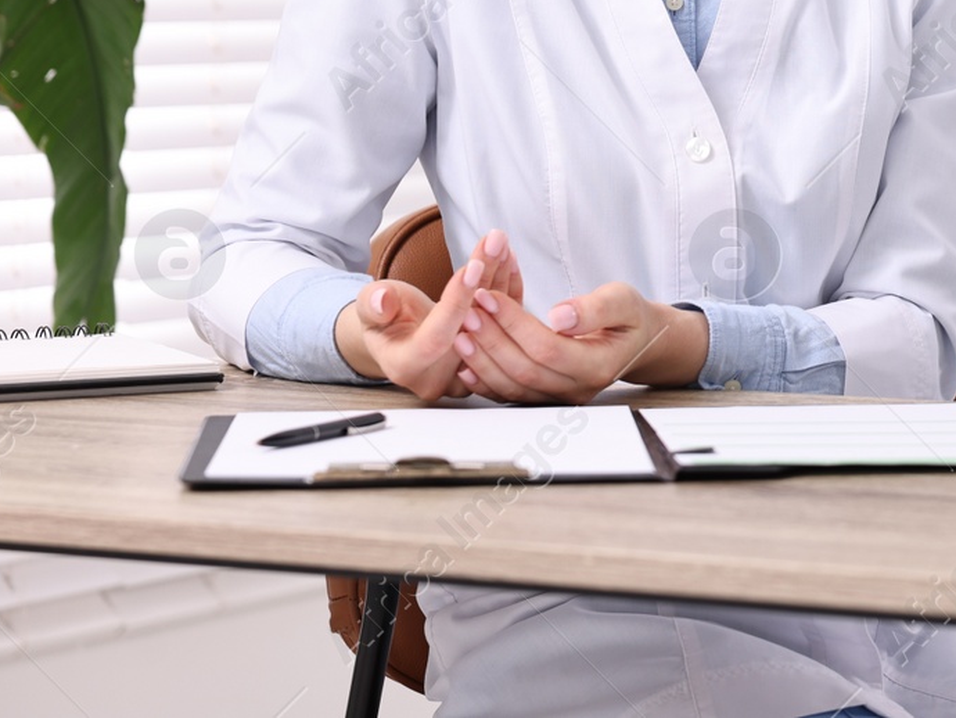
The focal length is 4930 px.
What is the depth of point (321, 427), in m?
3.336
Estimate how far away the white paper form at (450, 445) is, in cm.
331.8
